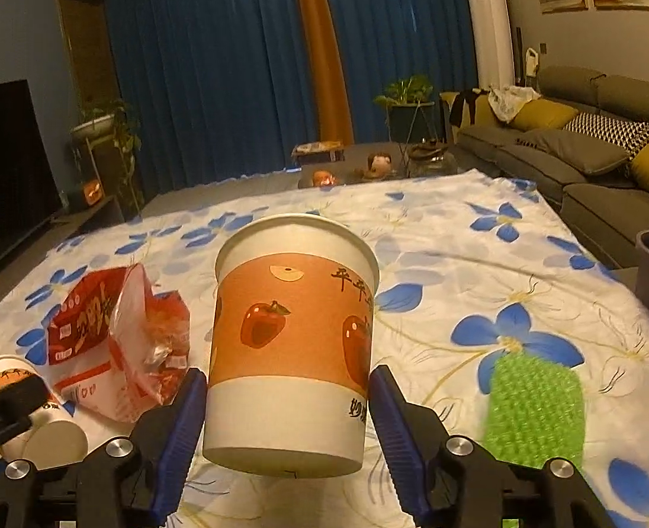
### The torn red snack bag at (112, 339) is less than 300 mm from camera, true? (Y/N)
Y

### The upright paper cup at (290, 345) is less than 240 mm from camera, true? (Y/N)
Y

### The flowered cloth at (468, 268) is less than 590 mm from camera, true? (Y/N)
Y

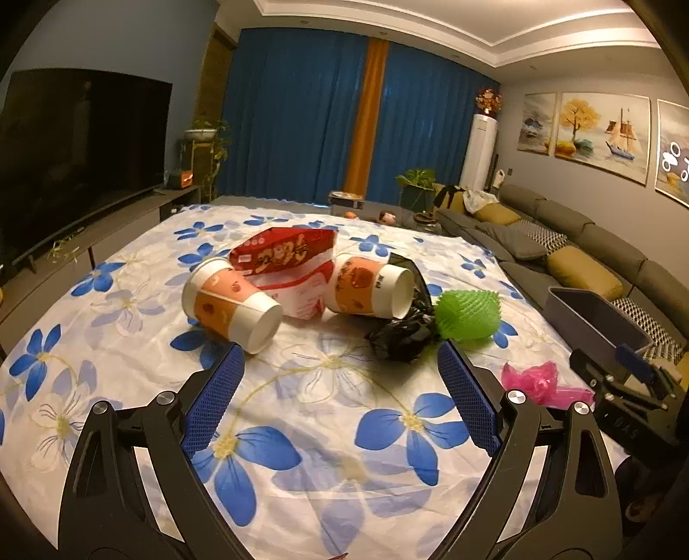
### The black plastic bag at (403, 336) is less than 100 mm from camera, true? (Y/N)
N

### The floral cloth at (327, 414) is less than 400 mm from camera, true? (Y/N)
Y

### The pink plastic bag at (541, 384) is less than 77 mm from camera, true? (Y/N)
N

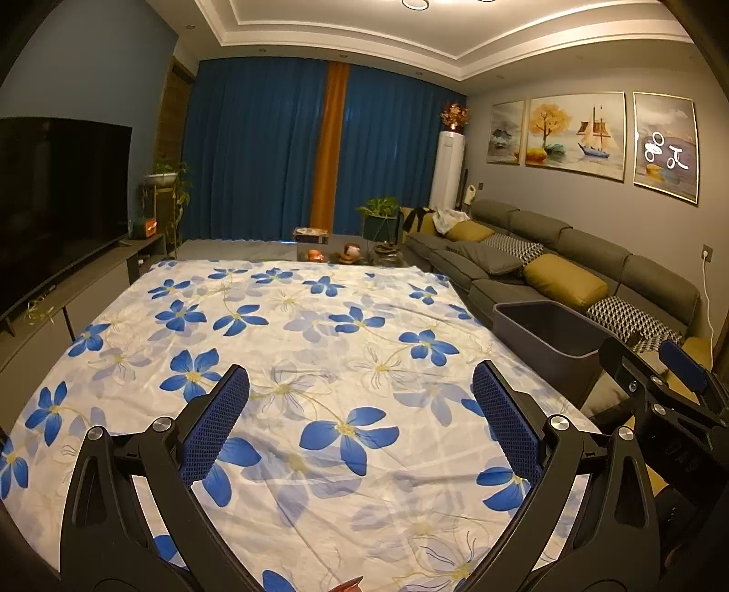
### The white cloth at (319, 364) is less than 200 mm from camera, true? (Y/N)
N

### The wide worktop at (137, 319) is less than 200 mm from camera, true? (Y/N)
N

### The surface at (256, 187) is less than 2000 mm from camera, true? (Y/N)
N

